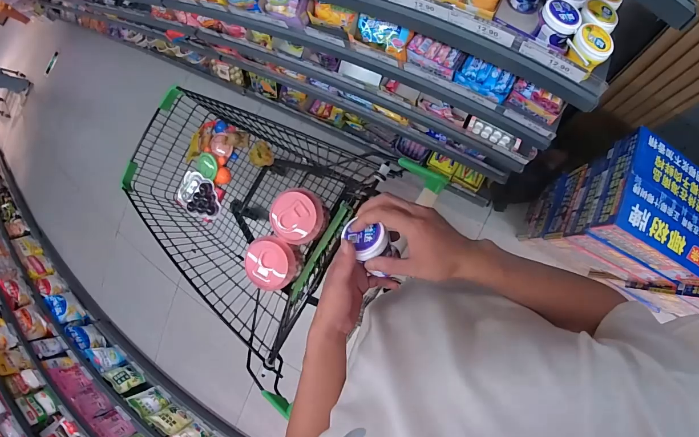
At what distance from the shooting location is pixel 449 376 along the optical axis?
25.6cm

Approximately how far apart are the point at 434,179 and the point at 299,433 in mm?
438

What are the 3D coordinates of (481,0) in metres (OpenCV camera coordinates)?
(0.170, -0.299, 0.387)

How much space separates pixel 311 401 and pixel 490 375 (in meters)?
0.26

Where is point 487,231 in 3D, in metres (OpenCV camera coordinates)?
(0.576, 0.056, 1.392)

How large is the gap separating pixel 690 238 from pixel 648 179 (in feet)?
0.55

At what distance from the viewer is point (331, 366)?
16.41 inches

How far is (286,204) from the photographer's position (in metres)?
0.95

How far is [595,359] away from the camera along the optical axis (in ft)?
0.63

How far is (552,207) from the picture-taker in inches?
34.83

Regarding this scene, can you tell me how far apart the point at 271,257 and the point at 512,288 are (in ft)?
2.31

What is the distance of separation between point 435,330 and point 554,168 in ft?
2.76

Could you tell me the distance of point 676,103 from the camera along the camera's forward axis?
540 mm

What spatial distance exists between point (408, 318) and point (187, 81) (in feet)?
5.85

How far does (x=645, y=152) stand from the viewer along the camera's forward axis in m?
0.48

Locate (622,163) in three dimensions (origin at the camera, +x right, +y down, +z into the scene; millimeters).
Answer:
(532, -108, 530)

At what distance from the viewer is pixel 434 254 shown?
1.225ft

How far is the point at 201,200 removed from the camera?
107.3cm
